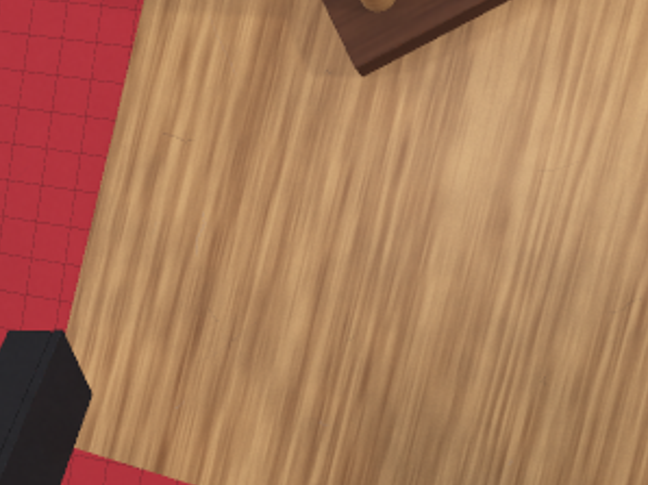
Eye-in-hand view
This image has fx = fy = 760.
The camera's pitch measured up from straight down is 14 deg.
